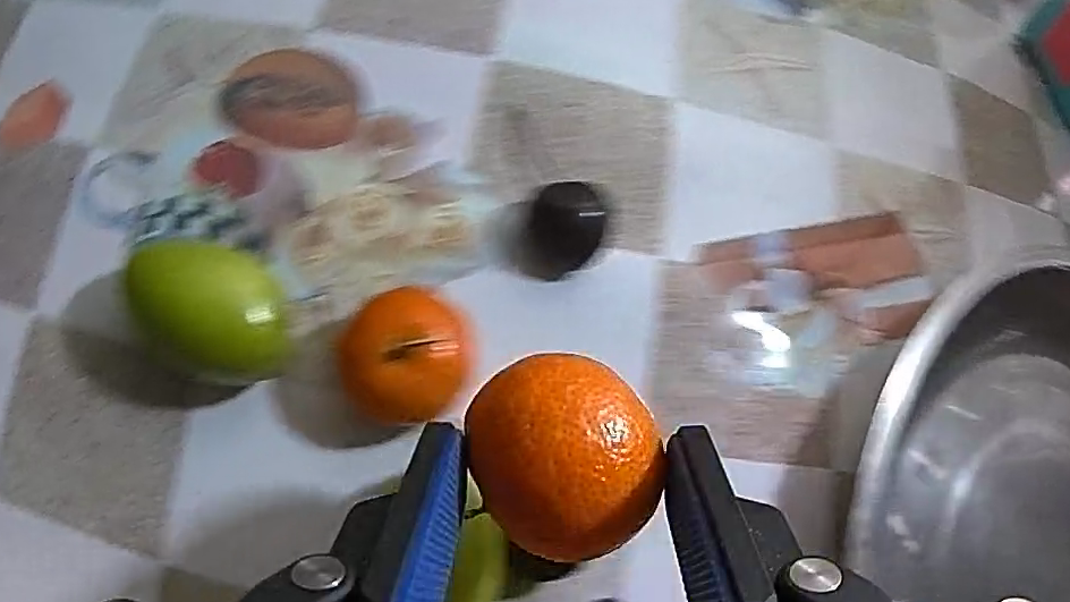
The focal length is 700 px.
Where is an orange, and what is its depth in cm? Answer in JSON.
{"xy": [567, 460], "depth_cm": 11.1}
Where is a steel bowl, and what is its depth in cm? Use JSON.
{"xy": [1039, 409], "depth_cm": 23.1}
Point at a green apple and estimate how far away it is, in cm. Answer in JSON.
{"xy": [207, 302], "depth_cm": 16.2}
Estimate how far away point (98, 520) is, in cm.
16.2
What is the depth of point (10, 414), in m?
0.166
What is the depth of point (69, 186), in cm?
19.6
